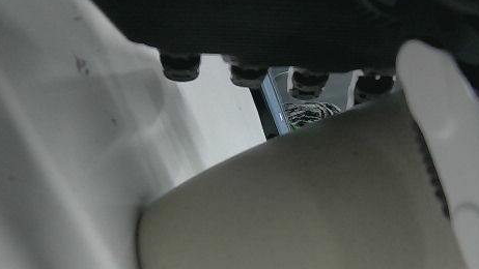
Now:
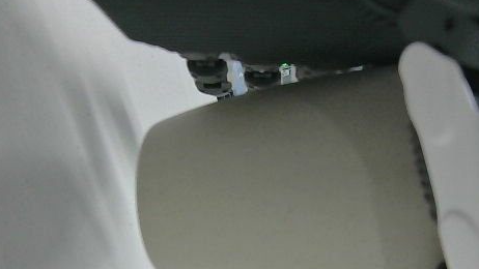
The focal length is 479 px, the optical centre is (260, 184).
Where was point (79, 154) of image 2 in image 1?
[166, 130]
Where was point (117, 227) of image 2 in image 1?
hidden
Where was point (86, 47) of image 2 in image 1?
hidden
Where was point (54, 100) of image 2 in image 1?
[143, 83]
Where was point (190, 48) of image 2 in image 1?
on the gripper
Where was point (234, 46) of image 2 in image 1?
on the gripper
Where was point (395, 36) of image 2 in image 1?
on the gripper
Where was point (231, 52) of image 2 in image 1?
on the gripper
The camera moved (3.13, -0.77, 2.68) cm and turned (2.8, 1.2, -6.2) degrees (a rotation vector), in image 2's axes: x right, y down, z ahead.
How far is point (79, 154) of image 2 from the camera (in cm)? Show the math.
Same point in image 1: (166, 130)
Lens distortion: small
Corrected for the turn = (166, 130) rotated by (-2.8, -1.2, 6.2) degrees = (161, 143)
Parallax in x = 161 − 79 = 82 px
Pixels from centre = 161 − 260 = -99 px
Depth = (focal length × move right − pixels from centre × move ahead) / parallax = (479 × 3.13 − (-99) × 2.68) / 82 = (1499.27 − (-265.32)) / 82 = 1764.59 / 82 = 21.5 cm
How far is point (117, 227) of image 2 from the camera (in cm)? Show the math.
Same point in image 1: hidden, so can't triangulate
Depth by eye ≈ 23.8 cm
